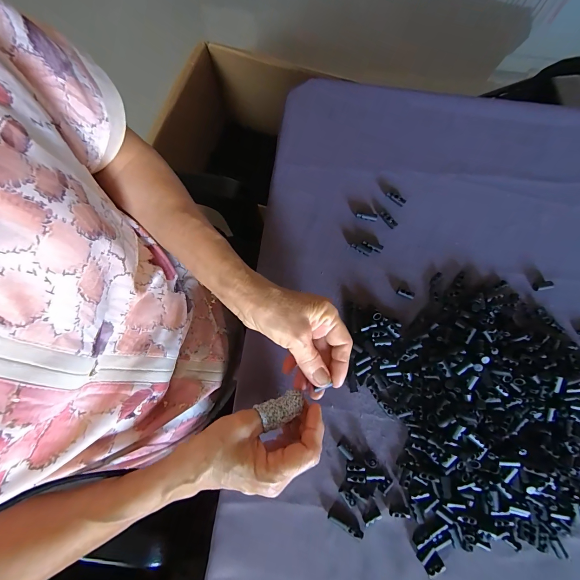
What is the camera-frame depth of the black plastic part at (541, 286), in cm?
34.2
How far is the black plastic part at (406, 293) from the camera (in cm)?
34.3
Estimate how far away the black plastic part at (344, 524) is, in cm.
29.5
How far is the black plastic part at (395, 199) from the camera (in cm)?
36.1
